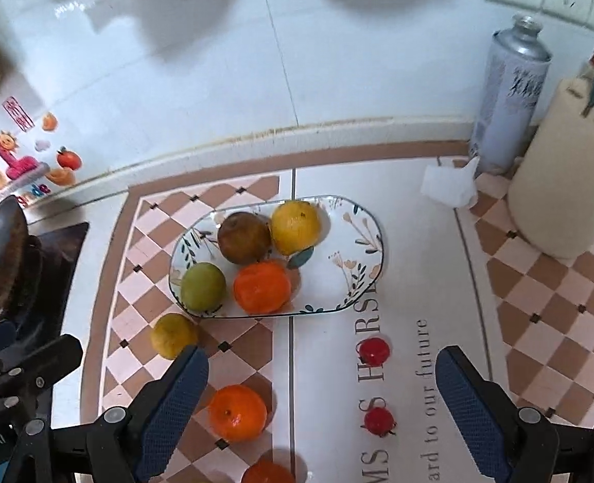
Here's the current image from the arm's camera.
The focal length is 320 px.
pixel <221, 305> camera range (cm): 37
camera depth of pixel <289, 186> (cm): 47
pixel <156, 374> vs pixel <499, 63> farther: pixel <156, 374>
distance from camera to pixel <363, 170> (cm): 46
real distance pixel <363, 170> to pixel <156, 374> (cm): 41
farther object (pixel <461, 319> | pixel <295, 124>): pixel <295, 124>
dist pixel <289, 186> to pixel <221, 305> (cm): 21
